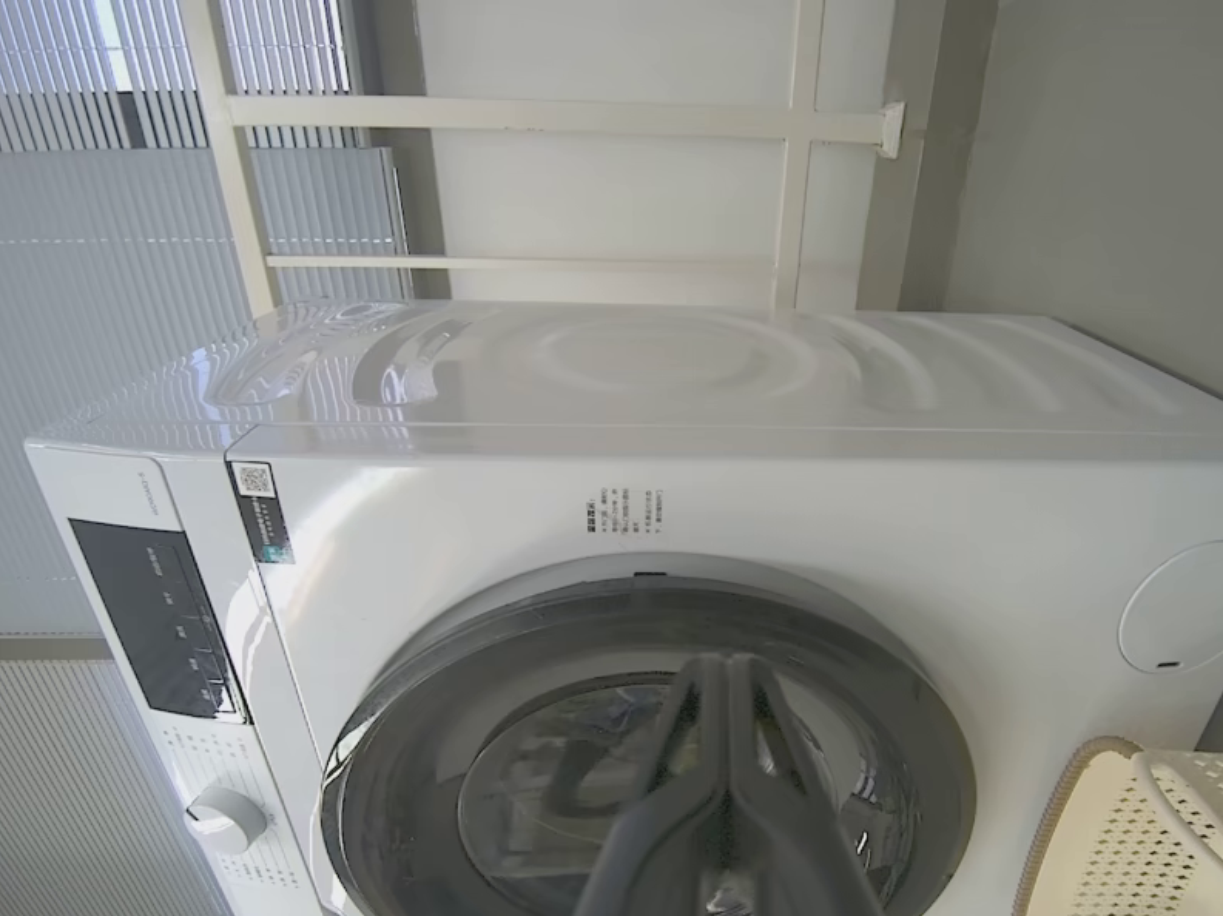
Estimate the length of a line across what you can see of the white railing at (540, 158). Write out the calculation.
True size ≈ 82.8 cm
Endpoints: (215, 158), (808, 158)
Size in the image = 808 − 215 = 593 px
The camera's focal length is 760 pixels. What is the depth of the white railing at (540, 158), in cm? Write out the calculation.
Depth = focal length × true size / size in the image = 760 × 82.8 / 593 = 106.1 cm
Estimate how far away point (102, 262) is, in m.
1.181
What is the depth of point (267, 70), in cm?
106.7
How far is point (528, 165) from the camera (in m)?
1.153
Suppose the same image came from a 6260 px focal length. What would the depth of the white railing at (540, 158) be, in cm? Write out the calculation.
Depth = focal length × true size / size in the image = 6260 × 82.8 / 593 = 874.1 cm
